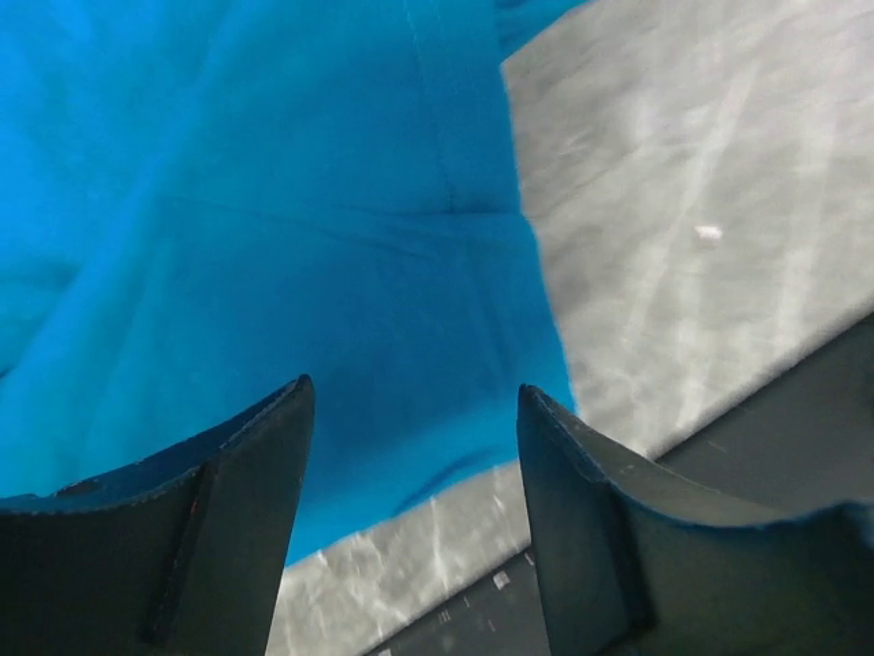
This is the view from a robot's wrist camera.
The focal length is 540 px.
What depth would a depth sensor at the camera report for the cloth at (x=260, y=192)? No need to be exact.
0.14 metres
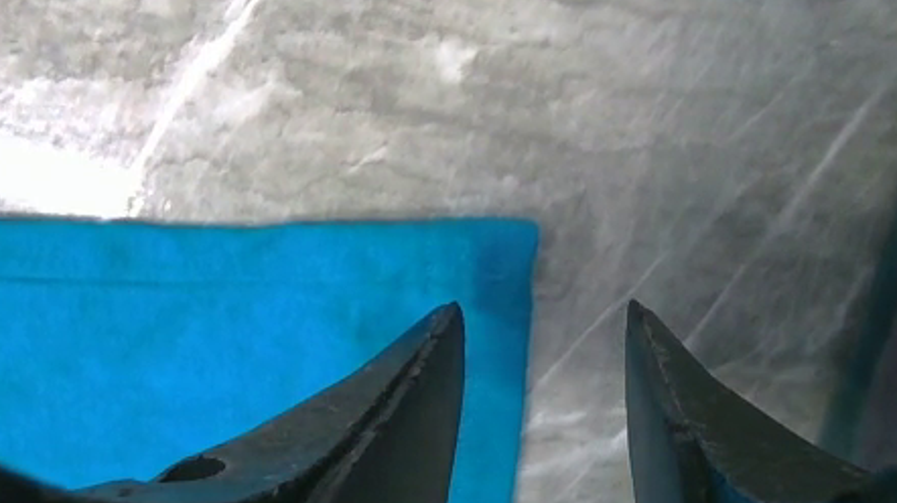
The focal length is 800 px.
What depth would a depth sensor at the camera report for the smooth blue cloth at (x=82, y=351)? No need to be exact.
0.16 metres
